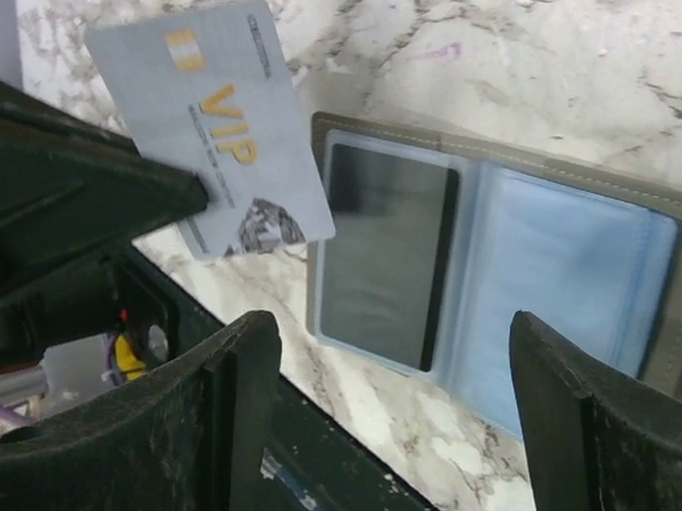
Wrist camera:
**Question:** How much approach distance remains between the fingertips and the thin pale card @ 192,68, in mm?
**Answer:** 68mm

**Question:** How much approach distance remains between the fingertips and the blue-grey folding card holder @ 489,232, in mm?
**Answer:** 52mm

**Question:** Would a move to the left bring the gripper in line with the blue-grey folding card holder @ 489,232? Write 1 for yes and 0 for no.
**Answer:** 0

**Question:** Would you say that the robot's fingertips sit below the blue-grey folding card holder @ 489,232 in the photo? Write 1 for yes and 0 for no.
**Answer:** 1

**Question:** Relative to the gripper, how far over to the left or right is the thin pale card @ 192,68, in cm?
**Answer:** Left by 6cm

